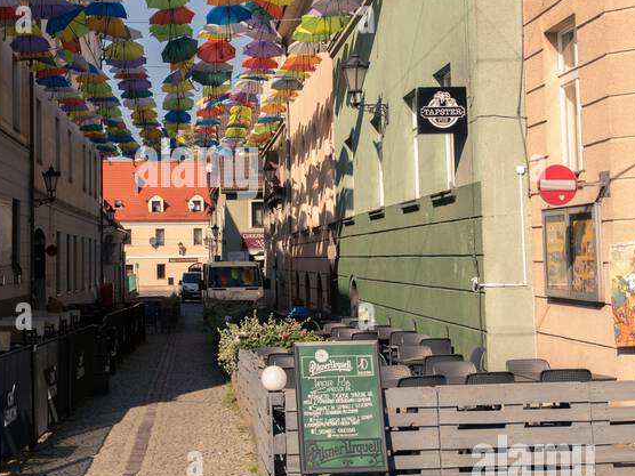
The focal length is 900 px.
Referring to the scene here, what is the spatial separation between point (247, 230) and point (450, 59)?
47887 millimetres

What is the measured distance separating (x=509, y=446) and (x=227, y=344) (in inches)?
263

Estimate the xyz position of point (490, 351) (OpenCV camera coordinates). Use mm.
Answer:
(2239, 1491, 12382)

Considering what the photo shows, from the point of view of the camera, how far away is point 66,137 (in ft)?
120

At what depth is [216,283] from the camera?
3211cm

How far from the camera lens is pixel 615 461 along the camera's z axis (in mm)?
8646

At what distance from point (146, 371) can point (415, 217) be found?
22.5ft

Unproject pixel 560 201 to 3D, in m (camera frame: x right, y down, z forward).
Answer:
(2.74, -0.43, 10.82)

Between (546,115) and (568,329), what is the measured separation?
279cm

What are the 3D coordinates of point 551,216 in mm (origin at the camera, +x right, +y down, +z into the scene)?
(2910, -282, 11946)

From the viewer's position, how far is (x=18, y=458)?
9776 millimetres

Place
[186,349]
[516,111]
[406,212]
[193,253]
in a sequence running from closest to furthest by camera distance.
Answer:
[516,111], [406,212], [186,349], [193,253]

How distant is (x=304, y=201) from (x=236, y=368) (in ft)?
57.7

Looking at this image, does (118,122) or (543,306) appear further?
(118,122)

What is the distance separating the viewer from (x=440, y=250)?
14461 millimetres

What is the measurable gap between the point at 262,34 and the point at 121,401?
831 cm

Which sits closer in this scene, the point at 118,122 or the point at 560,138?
the point at 560,138

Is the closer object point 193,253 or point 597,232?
point 597,232

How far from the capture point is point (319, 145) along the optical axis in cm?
2705

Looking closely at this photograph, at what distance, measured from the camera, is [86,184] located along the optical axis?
42.6m

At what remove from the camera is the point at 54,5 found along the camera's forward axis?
53.7 ft

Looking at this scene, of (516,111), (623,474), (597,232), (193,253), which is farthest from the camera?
(193,253)

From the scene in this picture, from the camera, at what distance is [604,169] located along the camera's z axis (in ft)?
35.2
